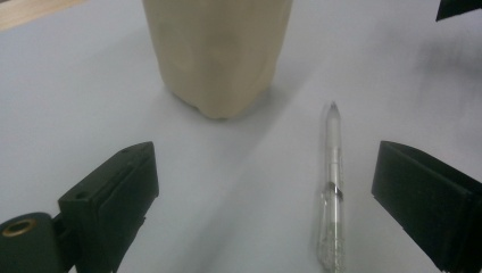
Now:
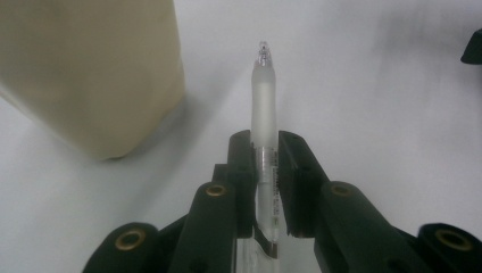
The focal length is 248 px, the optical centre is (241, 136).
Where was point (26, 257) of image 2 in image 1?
[163, 175]
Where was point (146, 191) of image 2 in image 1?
[243, 146]
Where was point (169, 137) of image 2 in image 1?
[258, 111]
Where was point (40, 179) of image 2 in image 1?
[167, 127]
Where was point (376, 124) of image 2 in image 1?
[419, 124]
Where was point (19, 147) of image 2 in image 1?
[152, 104]
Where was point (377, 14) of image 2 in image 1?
[420, 43]
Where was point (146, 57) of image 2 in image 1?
[270, 45]
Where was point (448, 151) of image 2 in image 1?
[481, 152]
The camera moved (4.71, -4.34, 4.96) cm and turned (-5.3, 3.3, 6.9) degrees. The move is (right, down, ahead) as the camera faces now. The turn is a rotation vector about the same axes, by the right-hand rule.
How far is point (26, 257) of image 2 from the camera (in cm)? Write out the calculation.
In image 1: (163, 175)
Lens distortion: small
Without the rotation = (163, 175) rotated by (5.3, -3.3, -6.9) degrees = (152, 162)
Disparity in x = 152 − 26 = 126 px
Pixels from centre = 152 − 241 = -89 px
Depth = (focal length × move right − pixels from centre × move ahead) ÷ disparity = (248 × 4.71 − (-89) × 4.96) ÷ 126 = (1168.08 − (-441.44)) ÷ 126 = 1609.52 ÷ 126 = 12.8 cm
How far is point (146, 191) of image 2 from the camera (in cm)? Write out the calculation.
In image 1: (243, 146)
Lens distortion: small
Without the rotation = (243, 146) rotated by (5.3, -3.3, -6.9) degrees = (229, 124)
Disparity in x = 229 − 146 = 83 px
Pixels from centre = 229 − 241 = -12 px
Depth = (focal length × move right − pixels from centre × move ahead) ÷ disparity = (248 × 4.71 − (-12) × 4.96) ÷ 83 = (1168.08 − (-59.52)) ÷ 83 = 1227.6 ÷ 83 = 14.8 cm
